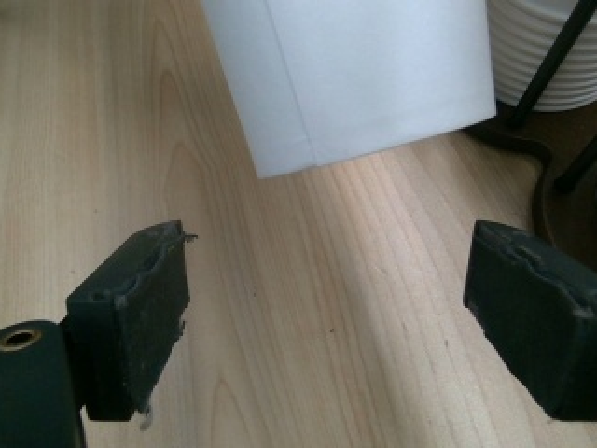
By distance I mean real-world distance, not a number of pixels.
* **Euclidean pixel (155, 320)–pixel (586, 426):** 152 millimeters.
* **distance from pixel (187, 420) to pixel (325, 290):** 78 millimeters.
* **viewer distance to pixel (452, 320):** 169 millimeters.
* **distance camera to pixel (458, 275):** 177 millimeters.
